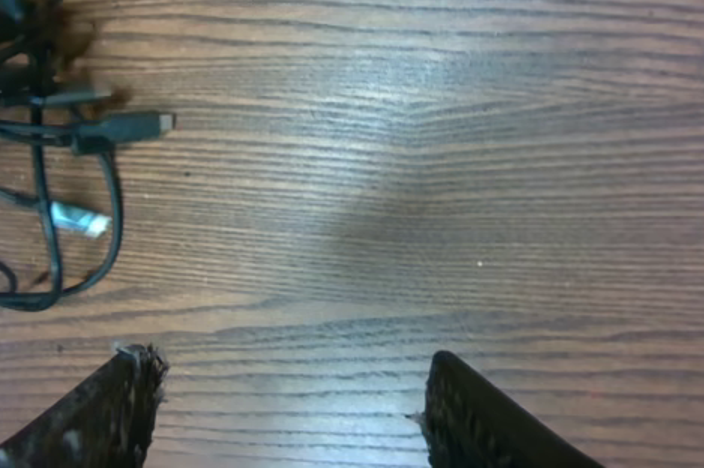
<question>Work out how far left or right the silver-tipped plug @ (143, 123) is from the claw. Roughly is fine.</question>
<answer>8 centimetres left</answer>
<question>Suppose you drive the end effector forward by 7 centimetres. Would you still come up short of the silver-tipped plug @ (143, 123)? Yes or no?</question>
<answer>yes</answer>
